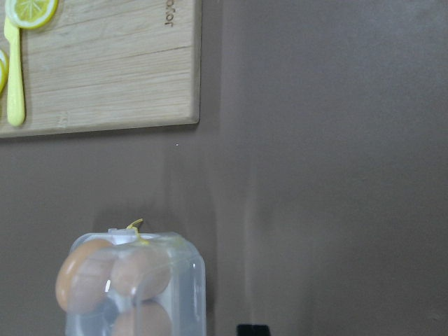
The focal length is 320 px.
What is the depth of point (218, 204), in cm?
27.7
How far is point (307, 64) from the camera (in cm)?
26.0
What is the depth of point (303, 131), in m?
0.256
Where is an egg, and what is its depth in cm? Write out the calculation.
Position in the image: (155, 322)
Edges: (117, 318), (169, 318)
Span in pixels = 169 - 117 = 52 px
True span: about 3.9 cm
Distance = focal length * true span / span in pixels = 320 * 3.9 / 52 = 24.0 cm
